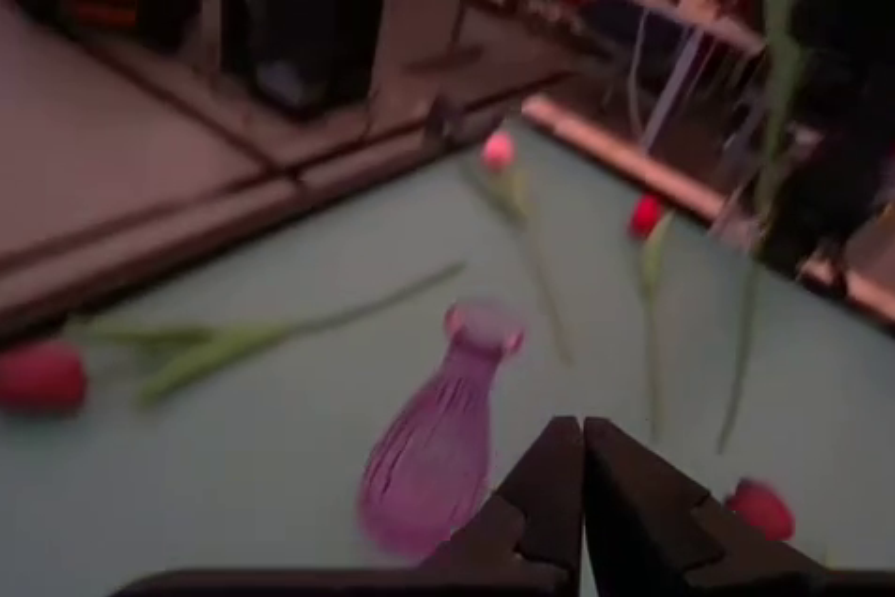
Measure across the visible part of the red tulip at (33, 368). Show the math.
Physical size ≈ 3.6 cm
Edges: (33, 344), (33, 412)
Size in the image = 412 - 344 = 68 px
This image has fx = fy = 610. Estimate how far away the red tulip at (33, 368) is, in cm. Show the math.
Distance = focal length * physical size / size in the image = 610 * 3.6 / 68 = 32.3 cm
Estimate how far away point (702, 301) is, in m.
0.615
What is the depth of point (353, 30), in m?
2.296
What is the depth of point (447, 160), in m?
0.662
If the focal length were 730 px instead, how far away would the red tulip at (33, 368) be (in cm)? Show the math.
Distance = focal length * physical size / size in the image = 730 * 3.6 / 68 = 38.6 cm
